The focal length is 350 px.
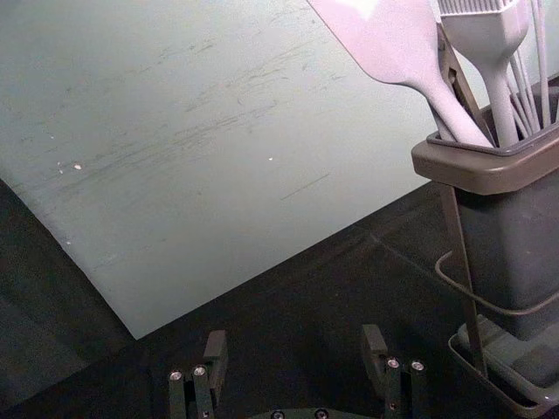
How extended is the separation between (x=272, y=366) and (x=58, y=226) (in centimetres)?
48.2

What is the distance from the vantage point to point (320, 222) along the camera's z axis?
2.588 ft

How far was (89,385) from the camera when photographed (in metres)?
0.411

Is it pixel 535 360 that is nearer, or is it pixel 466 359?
pixel 535 360

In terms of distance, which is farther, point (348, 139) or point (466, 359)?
point (348, 139)

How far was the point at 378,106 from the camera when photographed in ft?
2.456

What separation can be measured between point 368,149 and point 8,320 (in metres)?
0.735

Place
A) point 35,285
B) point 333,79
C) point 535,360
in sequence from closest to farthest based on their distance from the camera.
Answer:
1. point 535,360
2. point 35,285
3. point 333,79

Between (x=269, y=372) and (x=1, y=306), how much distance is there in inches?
17.89

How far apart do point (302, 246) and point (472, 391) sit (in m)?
0.519

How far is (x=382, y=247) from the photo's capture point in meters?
0.448

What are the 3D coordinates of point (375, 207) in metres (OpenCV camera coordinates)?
(0.227, 0.007, 0.828)

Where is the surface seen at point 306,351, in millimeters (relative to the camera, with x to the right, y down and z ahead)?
(27, 158, 369)

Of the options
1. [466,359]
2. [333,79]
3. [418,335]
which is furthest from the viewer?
[333,79]

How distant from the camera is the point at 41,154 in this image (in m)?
0.573

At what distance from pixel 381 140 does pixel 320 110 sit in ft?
0.546

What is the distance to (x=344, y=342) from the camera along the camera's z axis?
0.360 metres

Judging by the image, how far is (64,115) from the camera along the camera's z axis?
566 mm

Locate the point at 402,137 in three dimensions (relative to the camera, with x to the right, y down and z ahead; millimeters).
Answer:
(280, -154, 792)

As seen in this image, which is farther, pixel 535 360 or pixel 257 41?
pixel 257 41

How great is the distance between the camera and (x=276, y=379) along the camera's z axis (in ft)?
1.157

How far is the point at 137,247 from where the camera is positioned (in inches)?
26.39

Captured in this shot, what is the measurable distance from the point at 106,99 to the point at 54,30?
0.118 metres
